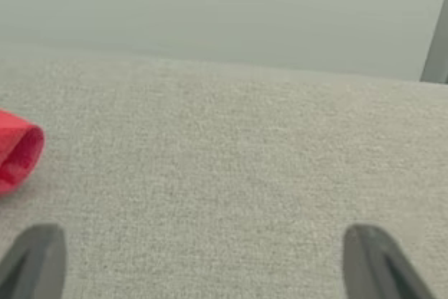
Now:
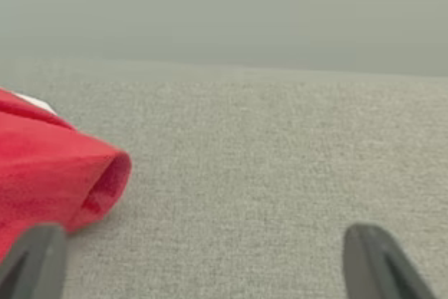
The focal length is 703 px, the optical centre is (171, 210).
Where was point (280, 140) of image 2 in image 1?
[191, 123]
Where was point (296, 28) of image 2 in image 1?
[223, 26]
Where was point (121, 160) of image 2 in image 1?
[34, 133]
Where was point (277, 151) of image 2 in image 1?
[187, 133]
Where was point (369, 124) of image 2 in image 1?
[275, 112]
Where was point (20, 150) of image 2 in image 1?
out of view
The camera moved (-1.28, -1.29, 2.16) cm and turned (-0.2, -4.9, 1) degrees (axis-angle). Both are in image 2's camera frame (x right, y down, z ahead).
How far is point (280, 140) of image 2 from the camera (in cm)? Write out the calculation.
Match in image 1: (191, 123)
Lens distortion: small
Without the rotation = (191, 123) rotated by (0.2, 4.9, -1) degrees = (250, 119)
Disparity in x = 250 - 280 = -30 px
Pixels from centre = 250 - 171 = 79 px
Depth = (focal length * move right - pixels from centre * move ahead) / disparity = (703 * (-1.28) - 79 * 2.16) / (-30) = (-899.84 - 170.64) / (-30) = -1070.48 / (-30) = 35.7 cm
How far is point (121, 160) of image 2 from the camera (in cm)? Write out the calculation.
Match in image 1: (34, 133)
Lens distortion: small
Without the rotation = (34, 133) rotated by (0.2, 4.9, -1) degrees = (94, 133)
Disparity in x = 94 - 121 = -27 px
Pixels from centre = 94 - 171 = -77 px
Depth = (focal length * move right - pixels from centre * move ahead) / disparity = (703 * (-1.28) - (-77) * 2.16) / (-27) = (-899.84 - (-166.32)) / (-27) = -733.52 / (-27) = 27.2 cm
